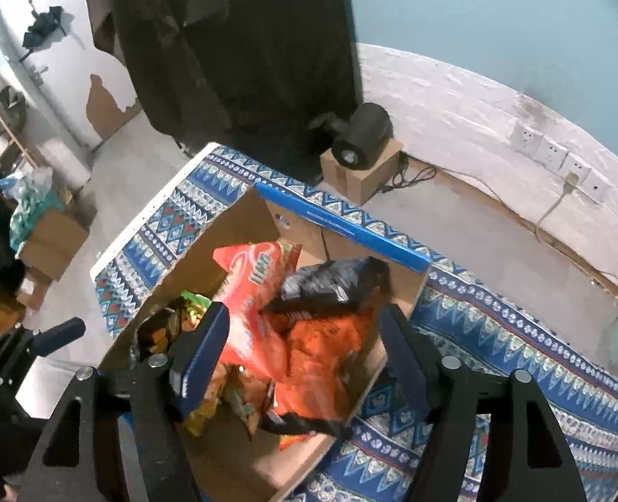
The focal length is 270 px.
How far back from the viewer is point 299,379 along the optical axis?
0.631 feet

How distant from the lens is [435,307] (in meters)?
0.298

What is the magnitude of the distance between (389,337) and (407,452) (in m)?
0.236

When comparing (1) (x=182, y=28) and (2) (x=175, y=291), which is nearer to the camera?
(2) (x=175, y=291)

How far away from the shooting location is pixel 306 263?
1.222 feet

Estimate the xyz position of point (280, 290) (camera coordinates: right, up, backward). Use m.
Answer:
(-0.024, -0.033, -0.226)

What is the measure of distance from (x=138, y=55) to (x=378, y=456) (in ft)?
2.652

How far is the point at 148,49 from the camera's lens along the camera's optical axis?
0.365 metres

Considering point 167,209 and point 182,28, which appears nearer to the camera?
point 182,28

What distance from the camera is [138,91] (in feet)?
1.612

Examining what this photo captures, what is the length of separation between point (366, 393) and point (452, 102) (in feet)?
2.472

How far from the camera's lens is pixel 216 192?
461 mm

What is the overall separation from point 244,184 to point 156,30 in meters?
0.373

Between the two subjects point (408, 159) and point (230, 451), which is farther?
point (408, 159)

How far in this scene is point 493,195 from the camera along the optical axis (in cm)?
72.1

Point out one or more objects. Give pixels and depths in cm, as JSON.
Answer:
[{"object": "box", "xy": [245, 229], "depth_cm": 33.8}, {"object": "black bag", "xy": [332, 285], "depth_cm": 21.0}, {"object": "orange bags", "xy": [315, 351], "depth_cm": 21.2}, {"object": "dark cloth", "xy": [236, 46], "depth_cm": 40.8}, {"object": "small cardboard block", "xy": [367, 181], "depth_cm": 78.7}]

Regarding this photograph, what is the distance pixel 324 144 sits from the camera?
0.809m

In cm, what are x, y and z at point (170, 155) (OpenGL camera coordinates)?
(-75.7, 51.9, -126.7)
